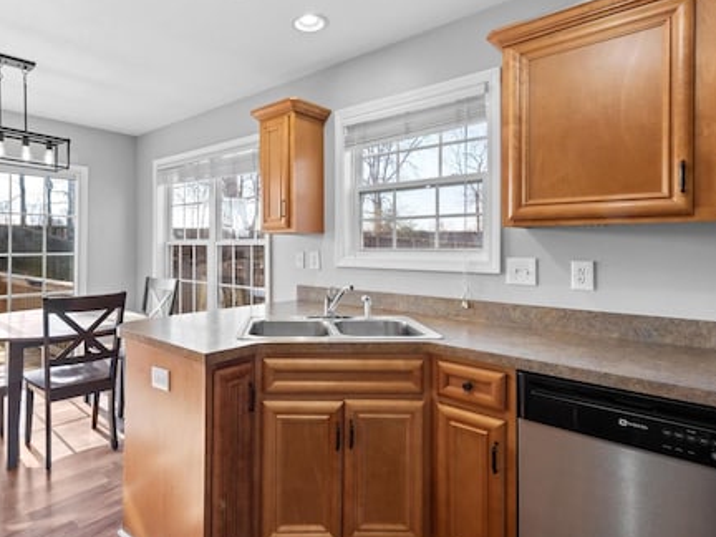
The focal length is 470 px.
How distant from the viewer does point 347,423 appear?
189 cm

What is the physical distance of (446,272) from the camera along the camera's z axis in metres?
2.60

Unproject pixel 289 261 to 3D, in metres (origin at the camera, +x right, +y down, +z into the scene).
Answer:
(-0.50, -0.06, 3.31)

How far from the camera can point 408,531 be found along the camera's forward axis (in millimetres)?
1929

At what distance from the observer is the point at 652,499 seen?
1.51 m

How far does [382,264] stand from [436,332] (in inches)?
31.1

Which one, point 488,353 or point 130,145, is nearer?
point 488,353

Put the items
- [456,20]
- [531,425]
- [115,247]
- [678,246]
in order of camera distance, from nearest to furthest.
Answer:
1. [531,425]
2. [678,246]
3. [456,20]
4. [115,247]

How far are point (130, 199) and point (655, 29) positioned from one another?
4.38 m

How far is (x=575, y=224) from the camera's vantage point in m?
1.96

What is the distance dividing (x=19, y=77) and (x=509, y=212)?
320 centimetres

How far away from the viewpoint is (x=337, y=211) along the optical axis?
3019 mm

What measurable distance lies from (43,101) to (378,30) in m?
2.72

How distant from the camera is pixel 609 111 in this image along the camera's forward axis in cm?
186

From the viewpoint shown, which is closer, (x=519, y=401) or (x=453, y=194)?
(x=519, y=401)

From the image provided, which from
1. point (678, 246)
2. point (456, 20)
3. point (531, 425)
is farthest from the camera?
point (456, 20)

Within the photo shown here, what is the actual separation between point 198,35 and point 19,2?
874 millimetres

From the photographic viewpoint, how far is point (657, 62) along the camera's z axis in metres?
1.77

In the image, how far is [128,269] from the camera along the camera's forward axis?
460cm

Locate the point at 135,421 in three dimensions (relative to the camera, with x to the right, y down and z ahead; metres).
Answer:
(-0.94, 0.65, 1.90)

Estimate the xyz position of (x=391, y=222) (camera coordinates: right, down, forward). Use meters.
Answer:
(0.18, -0.28, 2.86)

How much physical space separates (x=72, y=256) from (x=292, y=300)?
2435 mm

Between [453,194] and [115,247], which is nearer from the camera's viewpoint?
[453,194]
